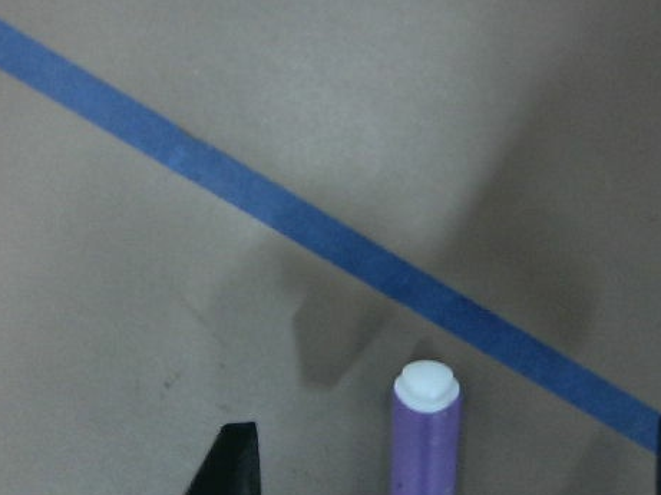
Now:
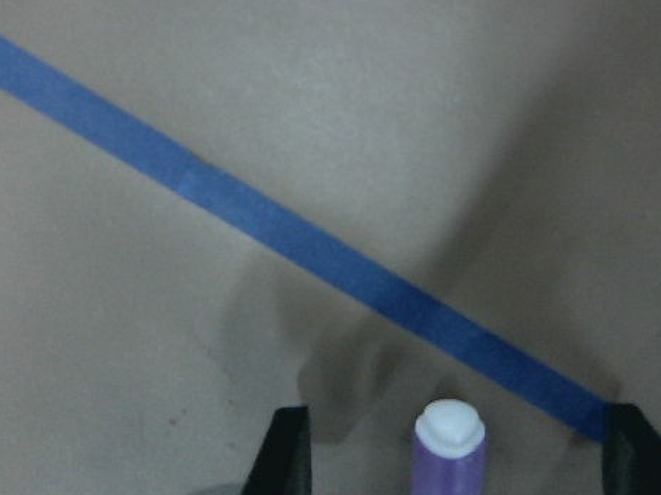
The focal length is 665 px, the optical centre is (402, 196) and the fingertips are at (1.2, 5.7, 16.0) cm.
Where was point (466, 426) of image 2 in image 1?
[442, 383]
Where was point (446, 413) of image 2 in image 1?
[423, 373]
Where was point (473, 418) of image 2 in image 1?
[448, 376]
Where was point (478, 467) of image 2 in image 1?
[453, 421]
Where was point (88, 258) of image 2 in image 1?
[85, 230]
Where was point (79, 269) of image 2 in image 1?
[77, 240]
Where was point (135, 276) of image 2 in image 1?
[130, 246]
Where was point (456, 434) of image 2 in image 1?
[432, 391]
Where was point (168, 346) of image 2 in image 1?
[161, 312]
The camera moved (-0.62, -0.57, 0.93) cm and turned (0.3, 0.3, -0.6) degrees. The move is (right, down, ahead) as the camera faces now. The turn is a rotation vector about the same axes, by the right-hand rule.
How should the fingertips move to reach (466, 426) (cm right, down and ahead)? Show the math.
Same point in image 1: (442, 383)
Lens distortion: small
Corrected for the turn = (442, 383) rotated by (-0.3, -0.3, 0.6) degrees = (437, 387)
Disparity in y = 387 − 426 = -39 px
Pixels from centre = 387 − 196 = 191 px
Depth = (focal length × move down − pixels from centre × move ahead) / disparity = (665 × (-0.57) − 191 × 0.93) / (-39) = (-379.05 − 177.63) / (-39) = -556.68 / (-39) = 14.3 cm
Right of the camera = (x − centre x) × depth / focal length = (466 − 402) × 14.3 / 665 = 1.4 cm
Down from the camera = (y − centre y) × depth / focal length = (426 − 196) × 14.3 / 665 = 4.9 cm
Offset = (right, down, depth) − fingertips = (1.4, 4.9, 14.3) − (1.2, 5.7, 16.0) = (0.2, -0.8, -1.7) cm
Between the fingers? yes
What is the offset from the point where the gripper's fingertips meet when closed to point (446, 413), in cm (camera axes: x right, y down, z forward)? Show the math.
Same point in image 1: (423, 373)
Lens distortion: small
Corrected for the turn = (423, 373) rotated by (-0.3, -0.3, 0.6) degrees = (418, 377)
Disparity in y = 377 − 413 = -36 px
Pixels from centre = 377 − 196 = 181 px
Depth = (focal length × move down − pixels from centre × move ahead) / disparity = (665 × (-0.57) − 181 × 0.93) / (-36) = (-379.05 − 168.33) / (-36) = -547.38 / (-36) = 15.2 cm
Right of the camera = (x − centre x) × depth / focal length = (446 − 402) × 15.2 / 665 = 1.0 cm
Down from the camera = (y − centre y) × depth / focal length = (413 − 196) × 15.2 / 665 = 5.0 cm
Offset = (right, down, depth) − fingertips = (1.0, 5.0, 15.2) − (1.2, 5.7, 16.0) = (-0.2, -0.7, -0.8) cm
Between the fingers? yes
